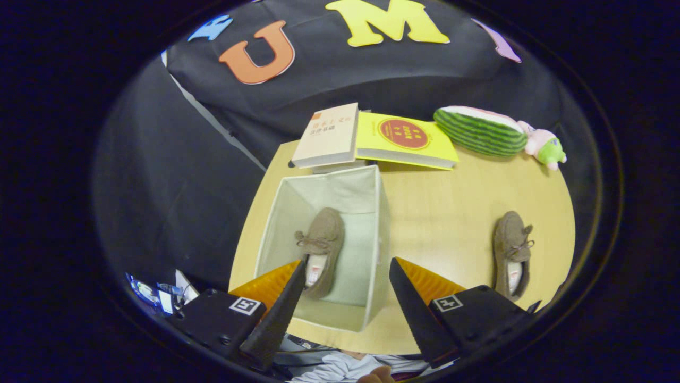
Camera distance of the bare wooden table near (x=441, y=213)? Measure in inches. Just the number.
14.1

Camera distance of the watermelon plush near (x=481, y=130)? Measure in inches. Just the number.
12.0

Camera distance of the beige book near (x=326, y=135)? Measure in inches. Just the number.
17.7

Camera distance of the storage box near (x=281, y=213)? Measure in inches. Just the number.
12.5

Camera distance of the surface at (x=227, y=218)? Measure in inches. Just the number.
30.8

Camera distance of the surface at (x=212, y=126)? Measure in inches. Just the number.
23.6

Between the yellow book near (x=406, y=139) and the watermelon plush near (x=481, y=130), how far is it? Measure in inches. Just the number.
8.2

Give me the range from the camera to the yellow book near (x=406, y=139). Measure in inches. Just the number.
15.7

